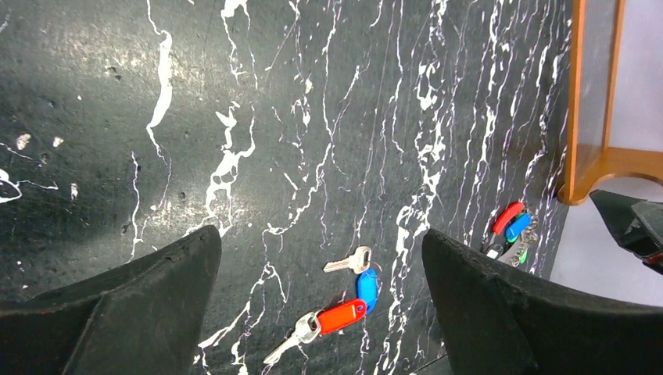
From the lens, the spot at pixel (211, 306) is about 0.22 meters away.
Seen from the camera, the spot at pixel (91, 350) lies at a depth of 0.07 meters.
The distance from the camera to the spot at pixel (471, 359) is 0.10 meters.
